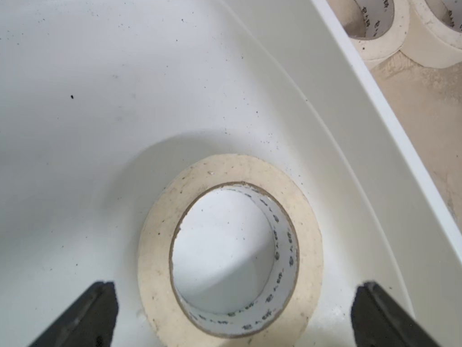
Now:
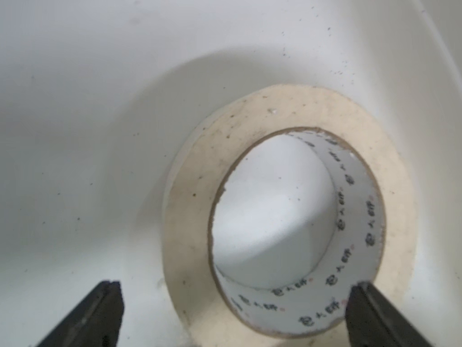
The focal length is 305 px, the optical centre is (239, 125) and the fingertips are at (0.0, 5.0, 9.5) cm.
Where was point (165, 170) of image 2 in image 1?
[140, 222]
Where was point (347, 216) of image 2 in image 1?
[280, 248]
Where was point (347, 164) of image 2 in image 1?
[271, 206]
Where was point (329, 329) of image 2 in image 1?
[262, 329]
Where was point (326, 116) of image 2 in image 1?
[249, 173]
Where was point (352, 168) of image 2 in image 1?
[274, 209]
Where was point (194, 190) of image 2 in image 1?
[158, 231]
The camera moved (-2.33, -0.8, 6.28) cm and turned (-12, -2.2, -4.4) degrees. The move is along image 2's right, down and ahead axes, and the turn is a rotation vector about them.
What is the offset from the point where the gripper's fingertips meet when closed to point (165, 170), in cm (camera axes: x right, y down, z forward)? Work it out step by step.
Same point in image 1: (140, 222)
Lens distortion: small, but non-square pixels can throw off triangulation
Depth by eye ≈ 14.2 cm
Right of the camera = (x − centre x) × depth / focal length = (165 − 239) × 14.2 / 305 = -3.4 cm
Down from the camera = (y − centre y) × depth / focal length = (170 − 125) × 14.2 / 305 = 2.1 cm
From the fingertips = (right, down, depth) − fingertips = (-3.4, 2.1, 14.2) − (0.0, 5.0, 9.5) = (-3.4, -2.9, 4.7) cm
Between the fingers? no
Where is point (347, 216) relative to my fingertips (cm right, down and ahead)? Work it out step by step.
Same point in image 1: (280, 248)
Lens distortion: small
With the camera's turn undone = (280, 248) rotated by (12, 2.2, 4.4) degrees = (283, 182)
Disparity in x = 283 − 347 = -64 px
Pixels from centre = 283 − 239 = 44 px
Depth = (focal length × move right − pixels from centre × move ahead) / disparity = (305 × (-2.33) − 44 × 6.28) / (-64) = (-710.65 − 276.32) / (-64) = -986.97 / (-64) = 15.4 cm
Right of the camera ≈ 5.5 cm
Down from the camera ≈ 4.3 cm
From the fingertips = (right, down, depth) − fingertips = (5.5, 4.3, 15.4) − (0.0, 5.0, 9.5) = (5.5, -0.7, 5.9) cm
Between the fingers? no
